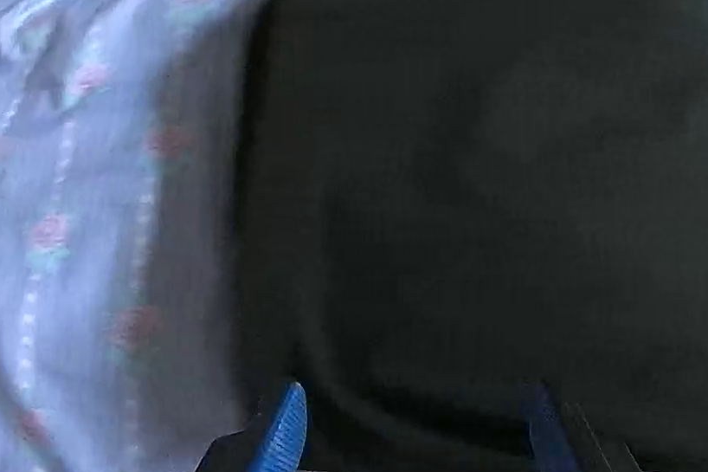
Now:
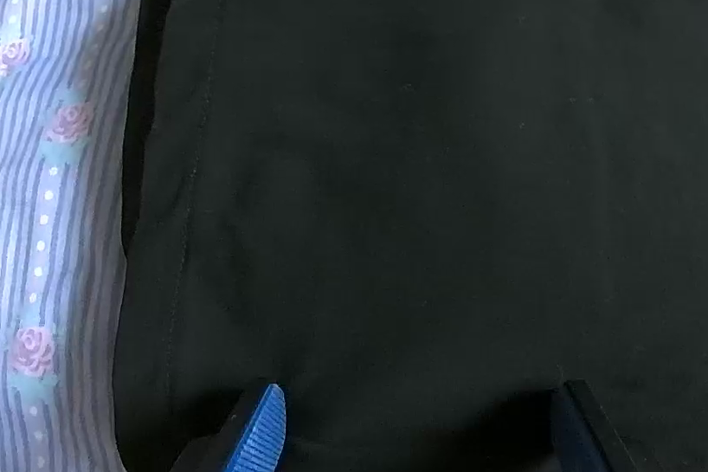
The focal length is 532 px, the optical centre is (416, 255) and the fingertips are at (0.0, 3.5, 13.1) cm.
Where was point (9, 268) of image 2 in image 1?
[109, 259]
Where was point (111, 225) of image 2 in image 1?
[217, 226]
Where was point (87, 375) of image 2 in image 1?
[191, 350]
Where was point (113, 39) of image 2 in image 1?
[198, 76]
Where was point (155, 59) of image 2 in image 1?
[256, 98]
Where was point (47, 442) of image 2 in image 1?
[142, 410]
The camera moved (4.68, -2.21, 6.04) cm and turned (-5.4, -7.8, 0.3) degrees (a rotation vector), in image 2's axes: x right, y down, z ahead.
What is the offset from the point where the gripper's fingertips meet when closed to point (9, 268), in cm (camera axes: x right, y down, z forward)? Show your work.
Same point in image 1: (109, 259)
Lens distortion: too large to triangulate
Depth by eye ≈ 15.4 cm
Right of the camera ≈ -15.0 cm
Down from the camera ≈ 0.5 cm
Offset = (right, down, depth) − fingertips = (-15.0, 0.5, 15.4) − (0.0, 3.5, 13.1) = (-15.0, -3.0, 2.3) cm
Is that point where the fingertips would close? no
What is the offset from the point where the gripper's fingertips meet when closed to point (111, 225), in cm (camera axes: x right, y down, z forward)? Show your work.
Same point in image 1: (217, 226)
Lens distortion: too large to triangulate
Depth by eye ≈ 15.8 cm
Right of the camera ≈ -10.3 cm
Down from the camera ≈ -1.0 cm
Offset = (right, down, depth) − fingertips = (-10.3, -1.0, 15.8) − (0.0, 3.5, 13.1) = (-10.3, -4.5, 2.7) cm
Is that point where the fingertips would close? no
